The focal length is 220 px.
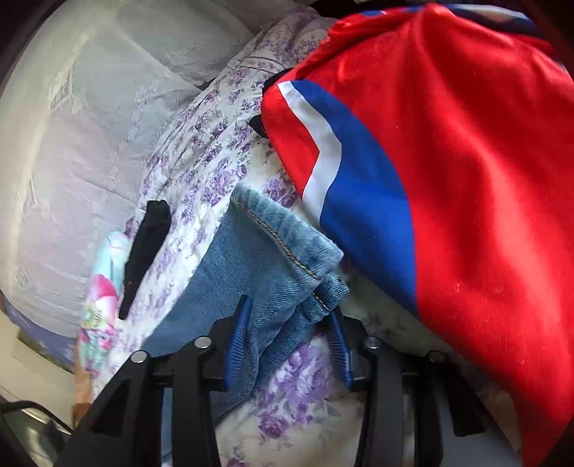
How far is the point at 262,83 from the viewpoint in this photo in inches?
16.09

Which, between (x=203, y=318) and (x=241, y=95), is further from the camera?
(x=241, y=95)

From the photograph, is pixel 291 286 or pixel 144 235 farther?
pixel 144 235

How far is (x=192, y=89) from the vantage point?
48.9 cm

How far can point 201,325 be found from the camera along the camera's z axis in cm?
15.1

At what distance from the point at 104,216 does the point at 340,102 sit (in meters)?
0.885

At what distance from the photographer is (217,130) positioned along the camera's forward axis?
0.452 meters

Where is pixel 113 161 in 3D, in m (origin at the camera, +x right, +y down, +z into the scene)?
(-0.580, -0.273, 0.521)

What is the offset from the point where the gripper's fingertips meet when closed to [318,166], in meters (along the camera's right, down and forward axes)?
(0.020, -0.092, 0.023)

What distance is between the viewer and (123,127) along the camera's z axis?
0.462 metres

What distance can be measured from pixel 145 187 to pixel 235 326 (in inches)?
26.15

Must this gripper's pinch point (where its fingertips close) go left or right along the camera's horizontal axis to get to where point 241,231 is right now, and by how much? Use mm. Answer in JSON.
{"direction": "left", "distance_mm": 31}

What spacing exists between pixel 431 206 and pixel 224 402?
155 millimetres

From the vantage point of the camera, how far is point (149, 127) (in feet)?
1.630

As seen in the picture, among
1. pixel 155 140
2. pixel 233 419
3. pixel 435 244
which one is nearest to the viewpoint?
pixel 435 244

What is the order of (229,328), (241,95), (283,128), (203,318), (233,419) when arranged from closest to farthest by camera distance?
(229,328), (233,419), (203,318), (283,128), (241,95)

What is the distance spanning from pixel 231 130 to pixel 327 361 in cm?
46.6

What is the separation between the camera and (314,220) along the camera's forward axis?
14.8cm

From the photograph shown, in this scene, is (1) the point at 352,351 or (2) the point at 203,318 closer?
(1) the point at 352,351

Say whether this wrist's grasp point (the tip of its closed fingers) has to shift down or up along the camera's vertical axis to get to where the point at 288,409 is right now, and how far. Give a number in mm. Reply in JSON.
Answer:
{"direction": "down", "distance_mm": 52}

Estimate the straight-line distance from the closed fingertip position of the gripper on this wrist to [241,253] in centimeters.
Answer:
4.4

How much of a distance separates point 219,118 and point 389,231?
20.19 inches

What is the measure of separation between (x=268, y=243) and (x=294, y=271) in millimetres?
26

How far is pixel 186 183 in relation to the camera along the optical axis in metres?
0.466

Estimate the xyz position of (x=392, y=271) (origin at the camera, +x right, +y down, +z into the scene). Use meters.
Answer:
(0.040, 0.011, 0.078)

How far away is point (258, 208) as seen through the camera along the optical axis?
12.5cm

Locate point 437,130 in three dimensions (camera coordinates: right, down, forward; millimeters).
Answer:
(65, -50, 71)
